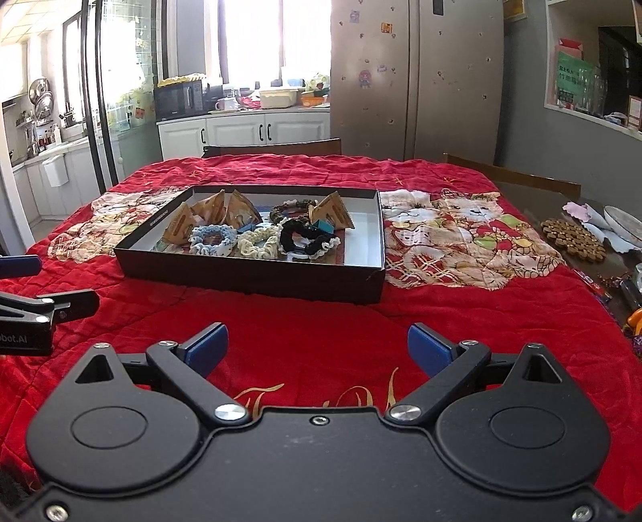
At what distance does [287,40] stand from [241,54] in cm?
40.4

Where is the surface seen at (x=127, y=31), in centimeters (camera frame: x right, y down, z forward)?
(-145.9, -168.6, 143.5)

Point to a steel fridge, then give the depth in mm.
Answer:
[417,76], 1241 mm

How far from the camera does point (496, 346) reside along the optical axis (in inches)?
8.99

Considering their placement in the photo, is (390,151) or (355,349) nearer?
(355,349)

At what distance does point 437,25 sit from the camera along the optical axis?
1.069 m

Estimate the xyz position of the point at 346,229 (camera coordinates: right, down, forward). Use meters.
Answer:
(0.037, -0.031, 0.404)

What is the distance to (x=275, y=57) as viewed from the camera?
198.1 centimetres

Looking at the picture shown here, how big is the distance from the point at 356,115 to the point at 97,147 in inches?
66.43

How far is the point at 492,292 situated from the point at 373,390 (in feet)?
0.608

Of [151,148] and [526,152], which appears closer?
[526,152]

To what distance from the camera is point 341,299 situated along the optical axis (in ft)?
0.943

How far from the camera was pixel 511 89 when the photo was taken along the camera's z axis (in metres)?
1.157

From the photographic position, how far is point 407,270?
0.331 meters

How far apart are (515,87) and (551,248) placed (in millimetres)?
1307

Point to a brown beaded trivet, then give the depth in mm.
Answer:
(574, 239), 407 mm

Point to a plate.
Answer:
[626,225]

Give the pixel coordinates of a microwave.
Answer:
(179, 98)

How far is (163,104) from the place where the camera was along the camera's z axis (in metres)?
1.866

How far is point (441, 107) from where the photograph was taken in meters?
1.297

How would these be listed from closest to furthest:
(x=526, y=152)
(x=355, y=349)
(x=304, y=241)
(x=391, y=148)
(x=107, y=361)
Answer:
(x=107, y=361), (x=355, y=349), (x=304, y=241), (x=526, y=152), (x=391, y=148)
